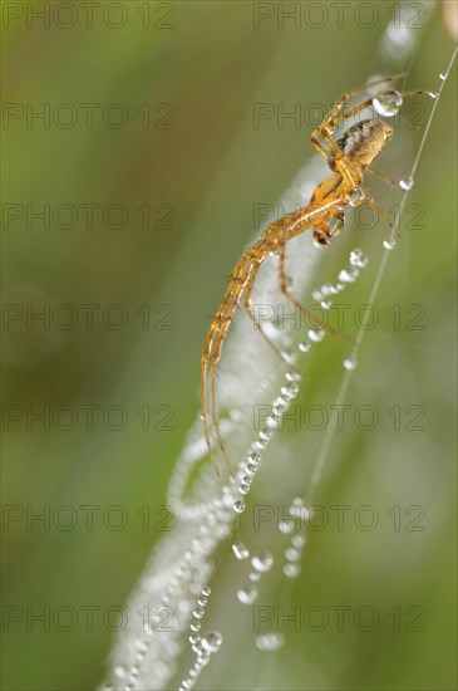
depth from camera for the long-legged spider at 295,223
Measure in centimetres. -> 6.7 cm
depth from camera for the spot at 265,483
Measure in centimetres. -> 8.5 cm
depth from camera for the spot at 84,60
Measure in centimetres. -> 9.3 cm
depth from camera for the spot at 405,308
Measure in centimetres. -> 7.9 cm
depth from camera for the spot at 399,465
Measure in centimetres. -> 8.1 cm
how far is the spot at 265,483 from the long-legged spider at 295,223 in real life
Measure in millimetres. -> 26 mm
